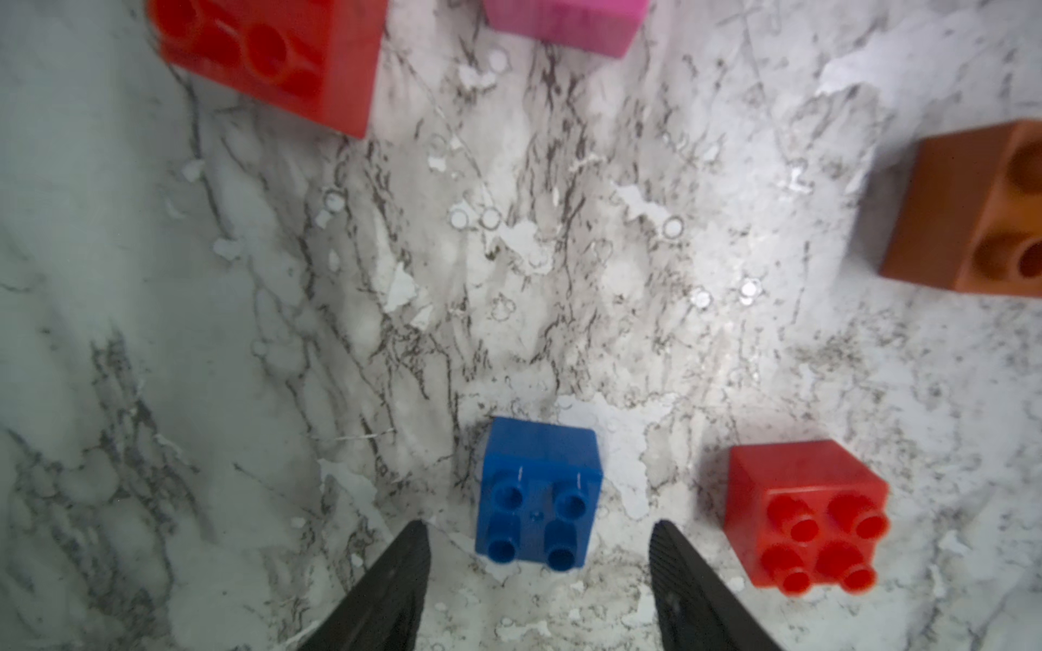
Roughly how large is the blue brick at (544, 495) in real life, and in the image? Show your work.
Actual size ≈ 2.9 cm
Endpoints: (481, 487), (596, 503)
Apparent size = sqrt((596 - 481)^2 + (503 - 487)^2) = 116 px
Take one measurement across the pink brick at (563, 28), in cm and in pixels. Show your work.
Actual size ≈ 3.0 cm
Endpoints: (494, 28), (639, 28)
Apparent size = 639 - 494 = 145 px
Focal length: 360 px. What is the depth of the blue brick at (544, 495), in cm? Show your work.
Distance = focal length * actual size / apparent size = 360 * 2.9 / 116 = 9.0 cm
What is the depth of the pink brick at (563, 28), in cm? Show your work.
Distance = focal length * actual size / apparent size = 360 * 3.0 / 145 = 7.4 cm
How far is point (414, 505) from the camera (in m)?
0.115
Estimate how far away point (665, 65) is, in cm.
8.0
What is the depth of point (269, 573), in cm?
12.4
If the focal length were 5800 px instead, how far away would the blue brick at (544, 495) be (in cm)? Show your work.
Distance = focal length * actual size / apparent size = 5800 * 2.9 / 116 = 145.0 cm
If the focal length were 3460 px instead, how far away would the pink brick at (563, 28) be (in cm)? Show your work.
Distance = focal length * actual size / apparent size = 3460 * 3.0 / 145 = 71.6 cm
